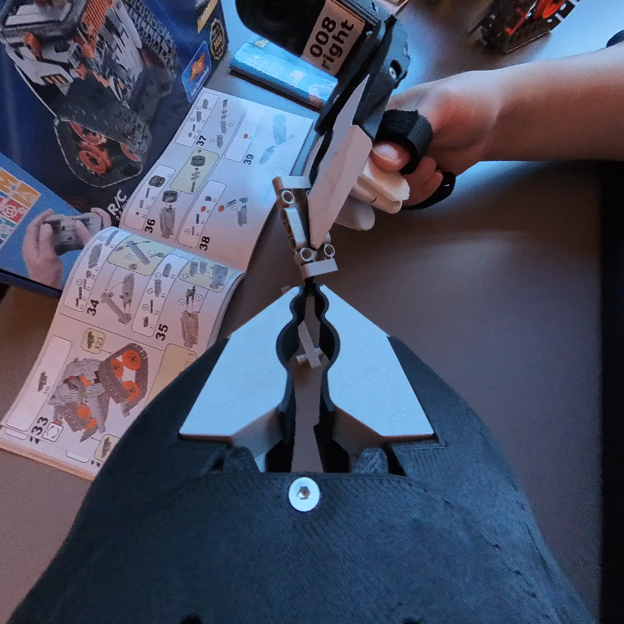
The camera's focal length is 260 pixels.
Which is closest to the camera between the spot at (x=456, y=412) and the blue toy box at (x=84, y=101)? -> The spot at (x=456, y=412).
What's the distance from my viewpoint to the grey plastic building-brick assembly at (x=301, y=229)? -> 0.141 m.
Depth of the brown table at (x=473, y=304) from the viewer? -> 0.230 m.
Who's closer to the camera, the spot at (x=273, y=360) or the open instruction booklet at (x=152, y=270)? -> The spot at (x=273, y=360).
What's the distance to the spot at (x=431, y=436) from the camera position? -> 0.064 m.
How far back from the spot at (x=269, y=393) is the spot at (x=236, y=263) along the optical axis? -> 0.155 m.
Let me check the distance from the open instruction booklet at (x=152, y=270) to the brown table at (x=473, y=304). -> 0.271 m.
